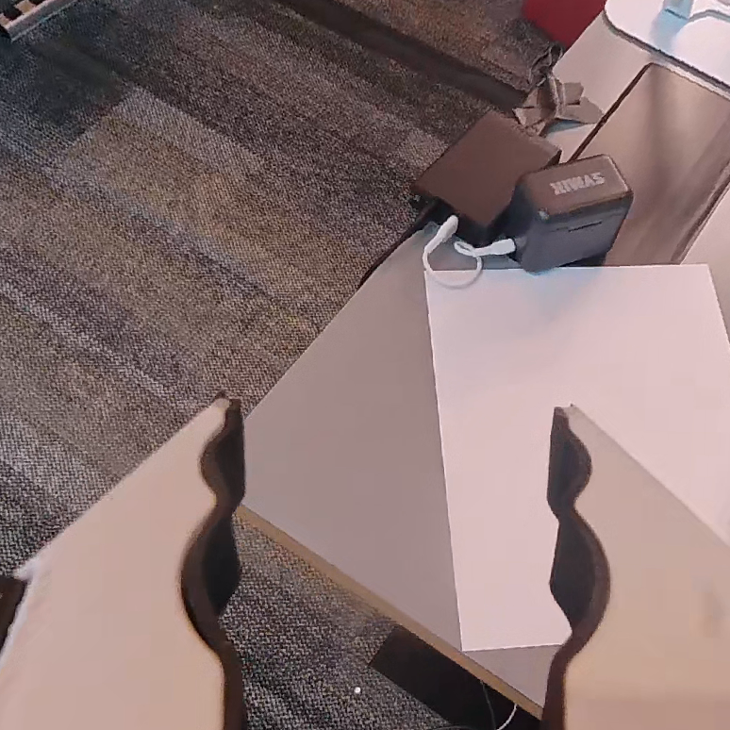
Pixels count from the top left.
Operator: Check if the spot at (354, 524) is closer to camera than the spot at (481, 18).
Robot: Yes.
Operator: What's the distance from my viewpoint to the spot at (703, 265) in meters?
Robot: Approx. 0.583 m.
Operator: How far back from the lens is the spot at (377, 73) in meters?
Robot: Approx. 1.721 m.
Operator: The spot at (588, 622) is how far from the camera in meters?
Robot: Approx. 0.086 m.
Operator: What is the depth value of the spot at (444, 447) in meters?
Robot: Approx. 0.501 m.
